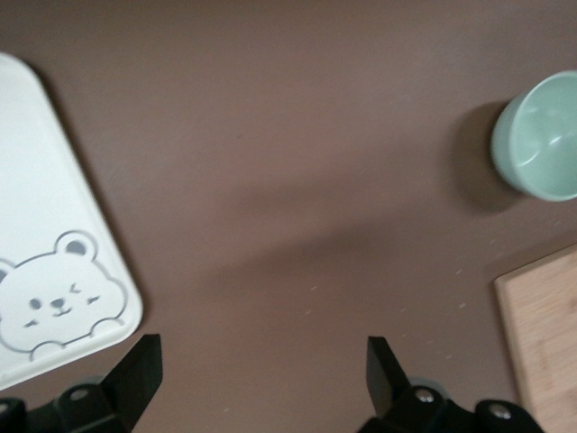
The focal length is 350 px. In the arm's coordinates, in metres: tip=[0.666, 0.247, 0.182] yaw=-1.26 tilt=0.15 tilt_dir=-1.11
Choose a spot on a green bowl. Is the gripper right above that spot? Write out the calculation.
Green bowl: at (534, 143)
Where the gripper would land: (249, 260)
Offset right in the picture ~ 0.306 m
Offset up in the picture ~ 0.115 m
Picture right, in the arm's axes = (cos(yaw), sin(yaw)) = (cos(-1.26), sin(-1.26)) = (0.306, -0.952)
Picture up, in the arm's axes = (-sin(yaw), cos(yaw)) = (0.952, 0.306)
Move = offset right * picture right + offset up * picture up = 0.306 * (0.306, -0.952) + 0.115 * (0.952, 0.306) = (0.203, -0.256) m
Target = tip + move = (0.666, 0.247) + (0.203, -0.256) = (0.869, -0.009) m
Length of the move = sqrt(0.203**2 + (-0.256)**2) = 0.327 m
Lined up (within 0.02 m)? 0.327 >= 0.02, so no
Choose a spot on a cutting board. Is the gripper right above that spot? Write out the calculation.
Cutting board: at (537, 293)
Where the gripper would land: (249, 260)
Offset right in the picture ~ 0.327 m
Offset up in the picture ~ -0.054 m
Picture right, in the arm's axes = (cos(yaw), sin(yaw)) = (cos(-1.26), sin(-1.26)) = (0.306, -0.952)
Picture up, in the arm's axes = (-sin(yaw), cos(yaw)) = (0.952, 0.306)
Move = offset right * picture right + offset up * picture up = 0.327 * (0.306, -0.952) + (-0.054) * (0.952, 0.306) = (0.049, -0.328) m
Target = tip + move = (0.666, 0.247) + (0.049, -0.328) = (0.715, -0.081) m
Length of the move = sqrt(0.049**2 + (-0.328)**2) = 0.332 m
Lined up (within 0.02 m)? 0.332 >= 0.02, so no
